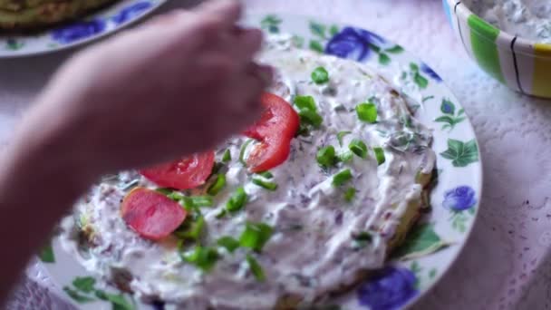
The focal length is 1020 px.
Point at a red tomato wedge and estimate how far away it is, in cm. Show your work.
Location: (272, 133)
Endpoints: (260, 171), (282, 98)
Apparent span = √((282 − 260)² + (171 − 98)²) = 76 px
Real span ≈ 4.8 cm
Distance from the camera = focal length × real span / apparent span = 1020 × 4.8 / 76 = 64.4 cm
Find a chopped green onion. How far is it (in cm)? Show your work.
Location: (202, 257)
Endpoints: (182, 256), (217, 258)
Apparent span = √((217 − 182)² + (258 − 256)²) = 35 px
Real span ≈ 2.0 cm
Distance from the camera = focal length × real span / apparent span = 1020 × 2.0 / 35 = 58.3 cm
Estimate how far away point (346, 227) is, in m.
0.598
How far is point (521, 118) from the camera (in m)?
0.709
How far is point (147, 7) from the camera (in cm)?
77.3
